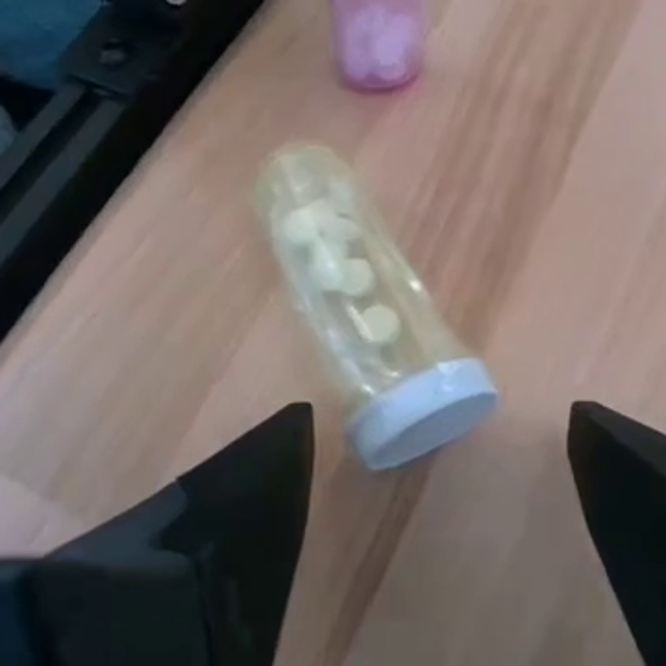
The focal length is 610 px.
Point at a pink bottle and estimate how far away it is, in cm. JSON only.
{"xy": [389, 56], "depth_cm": 14.3}
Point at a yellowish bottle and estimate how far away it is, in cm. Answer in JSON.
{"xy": [419, 387], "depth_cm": 10.1}
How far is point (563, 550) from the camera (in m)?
0.11
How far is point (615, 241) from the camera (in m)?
0.13
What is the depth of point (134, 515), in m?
0.07
